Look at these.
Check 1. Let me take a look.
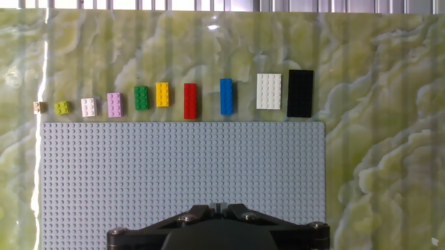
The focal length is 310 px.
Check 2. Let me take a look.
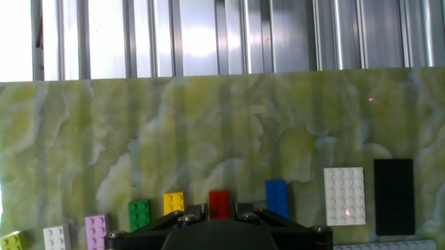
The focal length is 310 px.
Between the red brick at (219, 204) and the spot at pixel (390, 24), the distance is 21.5 cm.
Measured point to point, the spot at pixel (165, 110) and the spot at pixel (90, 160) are 7.6 cm apart.
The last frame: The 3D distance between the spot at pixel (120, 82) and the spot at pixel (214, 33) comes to 9.3 cm.
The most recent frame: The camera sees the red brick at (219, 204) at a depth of 25.2 cm.
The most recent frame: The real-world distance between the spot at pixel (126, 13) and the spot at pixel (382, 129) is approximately 24.4 cm.
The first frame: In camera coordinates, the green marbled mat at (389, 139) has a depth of 42.3 cm.
